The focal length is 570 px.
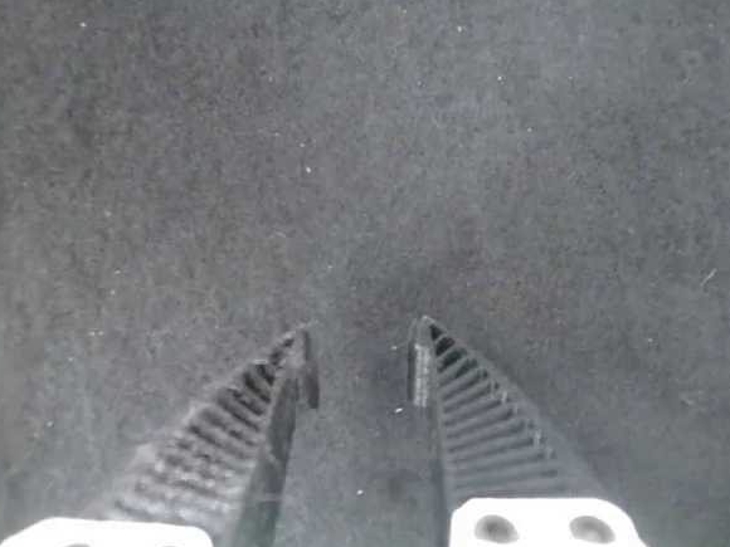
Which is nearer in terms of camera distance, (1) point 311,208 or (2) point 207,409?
(2) point 207,409

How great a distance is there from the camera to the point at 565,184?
0.14 m

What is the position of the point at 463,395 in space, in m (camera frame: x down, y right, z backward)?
(0.022, 0.018, -0.103)

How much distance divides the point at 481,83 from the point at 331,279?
2.33 inches

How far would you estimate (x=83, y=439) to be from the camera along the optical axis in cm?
14.3

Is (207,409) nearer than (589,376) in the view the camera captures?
Yes

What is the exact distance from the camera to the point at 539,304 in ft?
0.45

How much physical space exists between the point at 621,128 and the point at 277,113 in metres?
0.08

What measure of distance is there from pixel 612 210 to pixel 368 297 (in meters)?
0.06

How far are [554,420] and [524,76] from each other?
83 mm

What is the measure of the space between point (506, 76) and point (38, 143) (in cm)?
11.6

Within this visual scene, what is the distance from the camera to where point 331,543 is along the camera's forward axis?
141 millimetres

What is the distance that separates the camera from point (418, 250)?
0.14 meters

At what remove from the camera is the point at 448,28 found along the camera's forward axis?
137mm

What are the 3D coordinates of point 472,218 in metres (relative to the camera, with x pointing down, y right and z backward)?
(-0.013, 0.026, -0.138)

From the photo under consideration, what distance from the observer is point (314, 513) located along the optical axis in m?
0.14

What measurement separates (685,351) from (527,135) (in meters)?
0.06

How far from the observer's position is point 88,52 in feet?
0.46

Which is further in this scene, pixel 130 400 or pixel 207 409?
pixel 130 400

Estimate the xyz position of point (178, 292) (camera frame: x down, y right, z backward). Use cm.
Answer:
(0.5, -4.6, -14.1)

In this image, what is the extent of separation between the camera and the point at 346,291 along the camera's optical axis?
0.457 ft
